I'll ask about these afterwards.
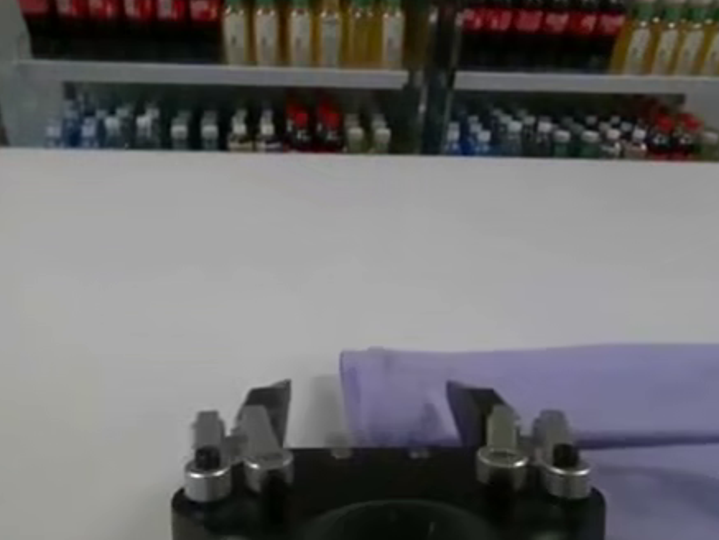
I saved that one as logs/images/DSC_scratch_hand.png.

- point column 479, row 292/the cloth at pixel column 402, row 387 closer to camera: the cloth at pixel column 402, row 387
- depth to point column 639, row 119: 1560 mm
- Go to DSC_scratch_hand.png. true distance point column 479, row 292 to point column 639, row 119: 1454 mm
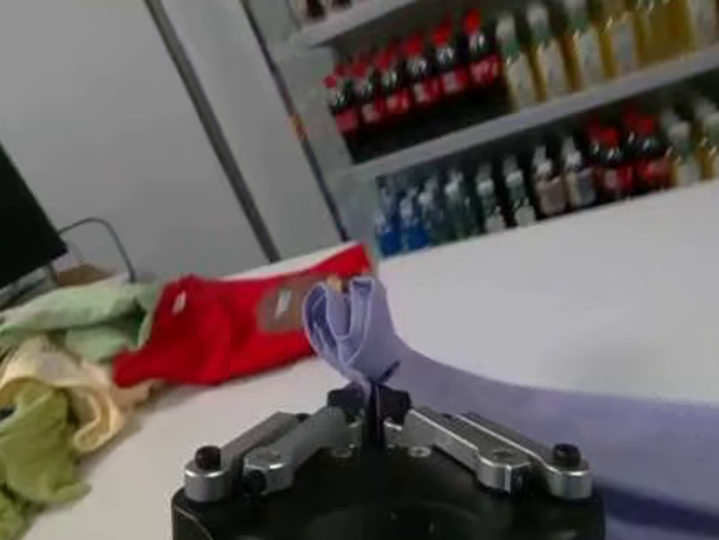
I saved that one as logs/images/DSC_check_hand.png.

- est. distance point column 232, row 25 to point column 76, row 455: 1806 mm
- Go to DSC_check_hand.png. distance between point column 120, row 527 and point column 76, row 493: 91 mm
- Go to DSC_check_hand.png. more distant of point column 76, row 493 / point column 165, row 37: point column 165, row 37
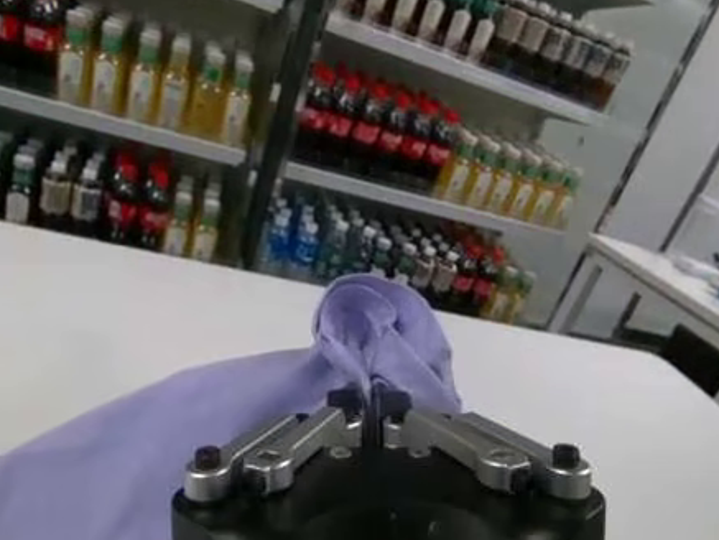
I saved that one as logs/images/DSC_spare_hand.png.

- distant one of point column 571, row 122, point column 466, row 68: point column 571, row 122
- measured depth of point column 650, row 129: 1473 mm
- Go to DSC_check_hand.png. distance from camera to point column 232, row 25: 1965 mm
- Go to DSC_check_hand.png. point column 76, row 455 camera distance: 532 mm
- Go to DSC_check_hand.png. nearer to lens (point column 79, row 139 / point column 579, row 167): point column 579, row 167
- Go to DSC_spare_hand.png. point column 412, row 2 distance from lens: 1285 mm
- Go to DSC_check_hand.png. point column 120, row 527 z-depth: 423 mm
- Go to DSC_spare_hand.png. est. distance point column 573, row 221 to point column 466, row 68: 599 mm
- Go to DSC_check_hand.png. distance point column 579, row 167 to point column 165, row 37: 1558 mm
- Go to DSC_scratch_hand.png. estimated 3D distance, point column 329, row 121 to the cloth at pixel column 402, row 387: 1160 mm
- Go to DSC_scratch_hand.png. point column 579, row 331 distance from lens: 339 mm
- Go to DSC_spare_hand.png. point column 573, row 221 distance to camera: 1657 mm
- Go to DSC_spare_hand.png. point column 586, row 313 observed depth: 2703 mm
